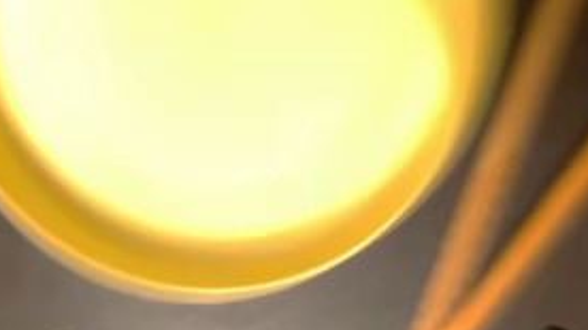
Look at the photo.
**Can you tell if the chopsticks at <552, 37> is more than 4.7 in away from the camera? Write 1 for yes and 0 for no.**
1

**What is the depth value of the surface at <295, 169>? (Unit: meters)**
About 0.230 m.

